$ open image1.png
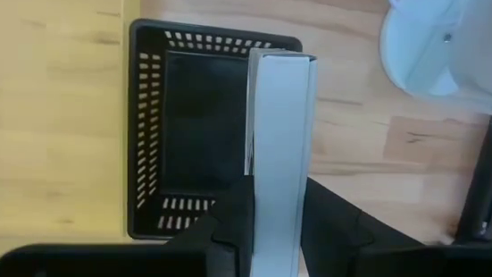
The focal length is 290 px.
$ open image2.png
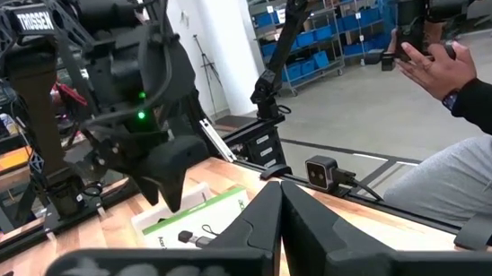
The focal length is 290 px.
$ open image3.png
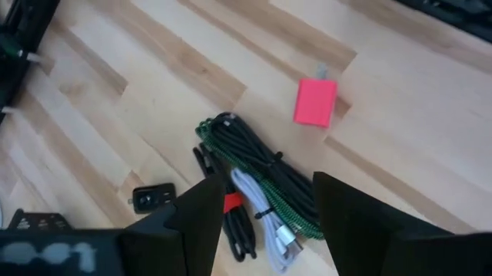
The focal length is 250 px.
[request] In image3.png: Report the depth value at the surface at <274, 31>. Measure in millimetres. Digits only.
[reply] 272
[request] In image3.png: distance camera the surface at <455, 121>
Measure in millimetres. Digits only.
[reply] 208
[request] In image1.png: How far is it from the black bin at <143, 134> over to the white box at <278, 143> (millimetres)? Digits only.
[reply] 155
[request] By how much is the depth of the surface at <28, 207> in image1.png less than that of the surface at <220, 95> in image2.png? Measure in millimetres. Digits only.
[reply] 3813
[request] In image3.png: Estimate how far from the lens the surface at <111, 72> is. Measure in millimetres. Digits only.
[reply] 361
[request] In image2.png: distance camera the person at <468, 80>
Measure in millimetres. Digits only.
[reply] 443
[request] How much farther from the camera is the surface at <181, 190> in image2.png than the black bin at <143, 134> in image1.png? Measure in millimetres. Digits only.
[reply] 170
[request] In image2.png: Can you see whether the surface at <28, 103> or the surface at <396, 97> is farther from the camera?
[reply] surface at <396, 97>
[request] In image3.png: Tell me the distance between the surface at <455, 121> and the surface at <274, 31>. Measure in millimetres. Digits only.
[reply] 192
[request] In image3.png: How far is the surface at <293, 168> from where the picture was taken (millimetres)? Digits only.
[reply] 244
